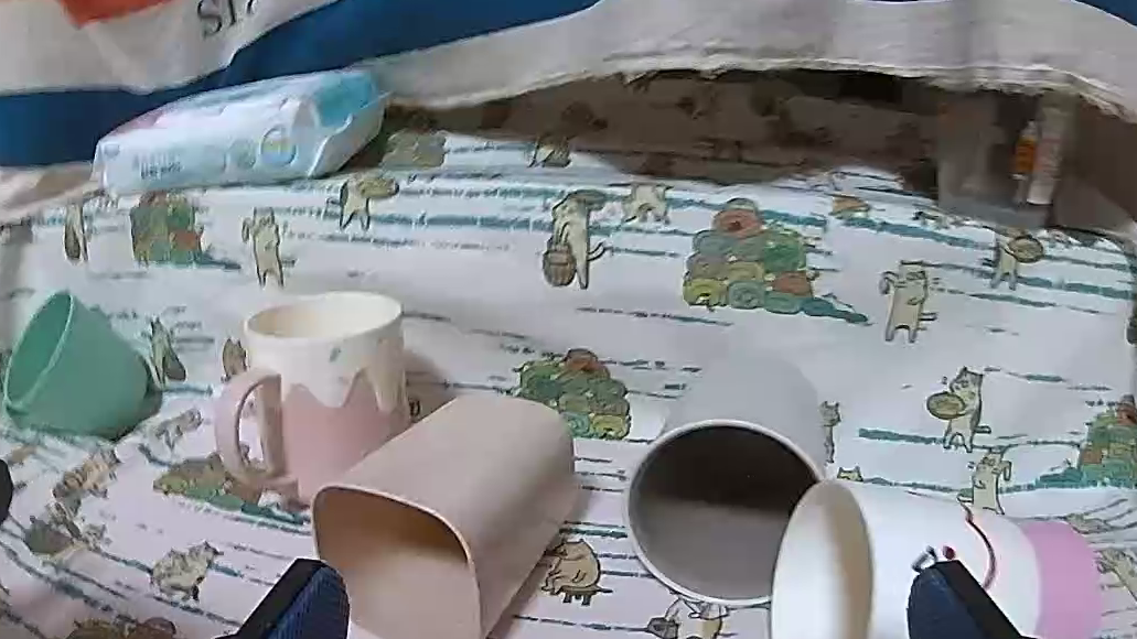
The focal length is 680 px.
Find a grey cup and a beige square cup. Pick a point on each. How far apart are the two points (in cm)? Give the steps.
Grey cup: pixel (730, 489), depth ≈ 32.3 cm
Beige square cup: pixel (452, 518), depth ≈ 20.5 cm
Offset in the image plane ≈ 10.5 cm
Depth offset = 32.3 − 20.5 = 11.8 cm
Straight-line distance = √(offset in the image plane² + depth offset²) = √(10.5² + 11.8²) = 15.8 cm
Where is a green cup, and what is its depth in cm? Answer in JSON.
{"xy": [74, 370], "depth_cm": 33.3}
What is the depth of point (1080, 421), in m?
0.390
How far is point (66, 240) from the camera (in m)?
0.384
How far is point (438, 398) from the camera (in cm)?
41.8
